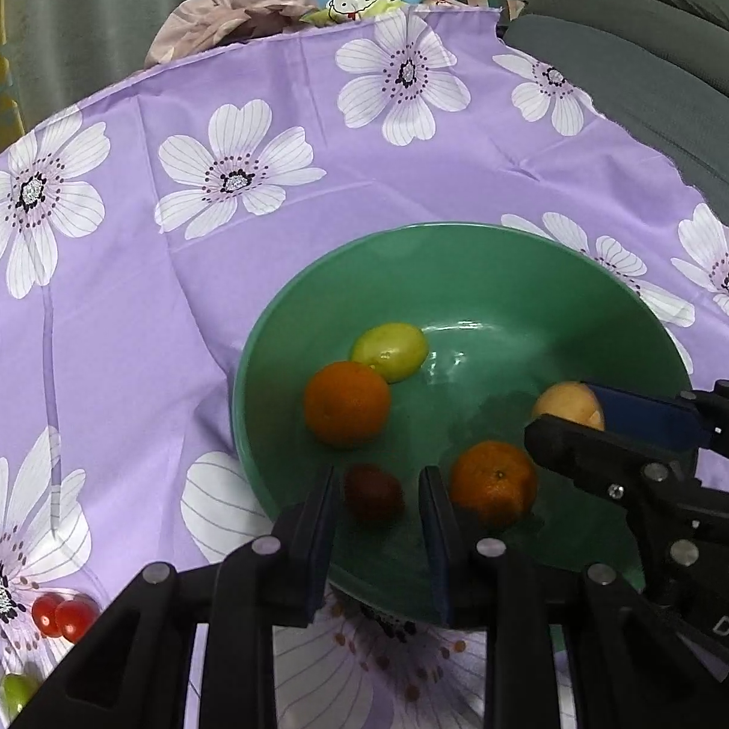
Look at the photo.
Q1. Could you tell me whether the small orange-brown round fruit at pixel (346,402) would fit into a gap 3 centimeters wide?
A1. No

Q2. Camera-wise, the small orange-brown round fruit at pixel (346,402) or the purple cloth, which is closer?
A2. The small orange-brown round fruit

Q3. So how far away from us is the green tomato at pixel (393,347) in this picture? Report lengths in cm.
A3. 20.2 centimeters

